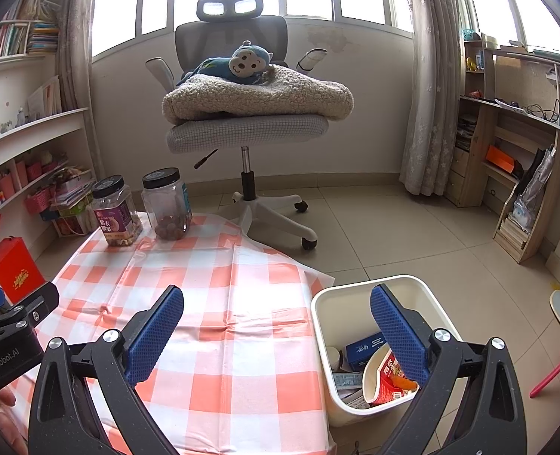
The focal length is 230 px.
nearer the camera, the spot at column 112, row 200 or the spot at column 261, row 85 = spot at column 112, row 200
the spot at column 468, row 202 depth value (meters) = 1.16
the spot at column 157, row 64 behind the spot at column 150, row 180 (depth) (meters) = 0.07
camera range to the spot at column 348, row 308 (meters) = 0.40
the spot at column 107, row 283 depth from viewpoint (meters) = 0.38
